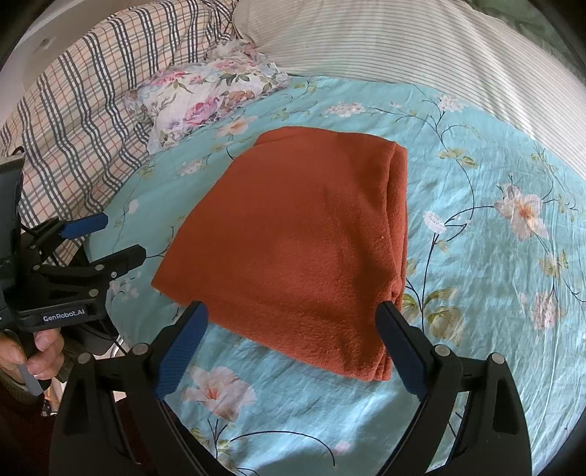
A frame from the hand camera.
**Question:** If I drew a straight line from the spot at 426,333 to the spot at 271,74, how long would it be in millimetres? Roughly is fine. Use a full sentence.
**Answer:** distance from the spot at 426,333 to the spot at 271,74 is roughly 695 mm

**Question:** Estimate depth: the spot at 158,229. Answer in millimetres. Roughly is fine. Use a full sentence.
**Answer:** The distance between the lens and the spot at 158,229 is 293 mm.

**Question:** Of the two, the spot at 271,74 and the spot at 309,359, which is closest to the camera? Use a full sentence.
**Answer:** Comparing the spot at 271,74 with the spot at 309,359, the nearer to the camera is the spot at 309,359.

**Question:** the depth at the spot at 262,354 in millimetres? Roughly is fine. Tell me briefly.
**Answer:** The spot at 262,354 is at a depth of 170 mm.

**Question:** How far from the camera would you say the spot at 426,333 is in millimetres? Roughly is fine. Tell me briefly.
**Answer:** The camera depth at the spot at 426,333 is 157 mm.

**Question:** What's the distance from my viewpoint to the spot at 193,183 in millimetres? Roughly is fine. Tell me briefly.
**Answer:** The depth of the spot at 193,183 is 342 mm.

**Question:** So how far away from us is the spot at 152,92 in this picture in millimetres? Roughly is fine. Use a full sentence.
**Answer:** The spot at 152,92 lies at roughly 402 mm from the camera.

